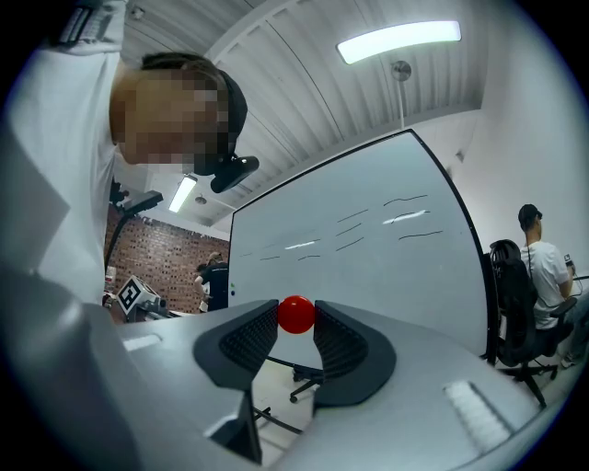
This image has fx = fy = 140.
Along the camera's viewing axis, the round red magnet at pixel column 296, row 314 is 10 centimetres out.
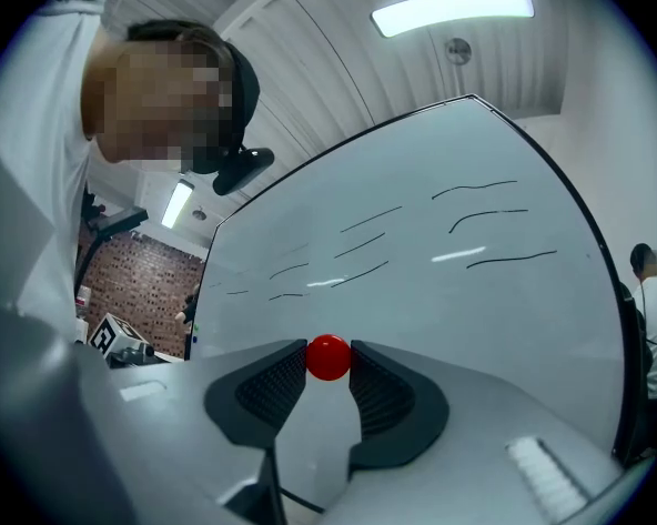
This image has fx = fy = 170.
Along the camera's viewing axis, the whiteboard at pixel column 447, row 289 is 21 centimetres out.
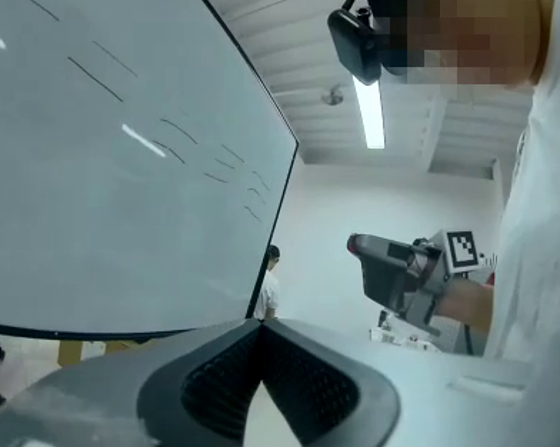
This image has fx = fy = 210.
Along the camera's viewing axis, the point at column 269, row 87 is 227 centimetres out.
